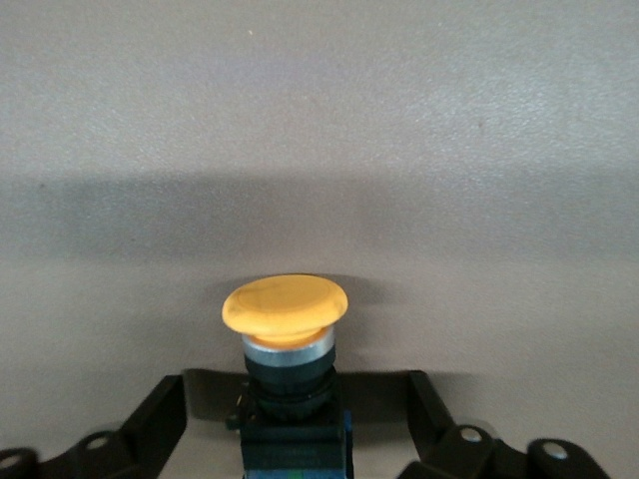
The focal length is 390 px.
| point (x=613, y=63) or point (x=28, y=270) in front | Point (x=613, y=63). |
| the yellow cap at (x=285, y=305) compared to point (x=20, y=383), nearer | The yellow cap at (x=285, y=305). |
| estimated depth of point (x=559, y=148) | 12.5 cm. |
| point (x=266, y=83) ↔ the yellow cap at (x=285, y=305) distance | 7.3 cm. |
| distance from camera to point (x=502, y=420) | 14.2 cm. |
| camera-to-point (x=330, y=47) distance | 12.4 cm. |
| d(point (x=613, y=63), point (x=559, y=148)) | 2.9 cm. |
